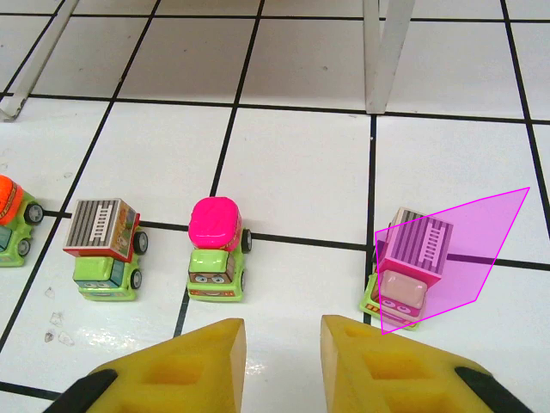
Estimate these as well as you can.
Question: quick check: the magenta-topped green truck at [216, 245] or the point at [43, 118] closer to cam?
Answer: The magenta-topped green truck at [216, 245].

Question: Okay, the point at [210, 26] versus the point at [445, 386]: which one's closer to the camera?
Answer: The point at [445, 386].

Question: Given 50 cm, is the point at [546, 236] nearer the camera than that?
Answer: Yes.

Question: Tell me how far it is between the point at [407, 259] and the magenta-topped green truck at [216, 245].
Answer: 9.1 cm.

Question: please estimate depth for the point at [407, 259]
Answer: 15.3 cm.

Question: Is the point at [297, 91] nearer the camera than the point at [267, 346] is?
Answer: No.

